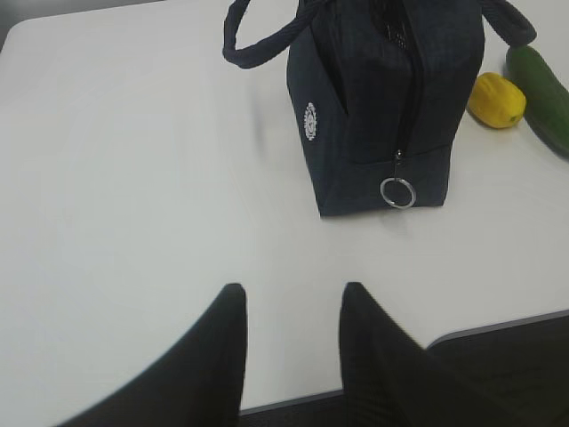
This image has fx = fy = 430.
wrist-cam TCP alignment to the lemon (centimetres; positive means right and down) ... 21, -1
claw tip to the white emblem distance (centimetres) ... 29
wrist cam up-down from the gripper's centerline to the bag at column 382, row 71 (centimetres; count down as positive) ... -5
L/R of the bag w.r.t. gripper ... right
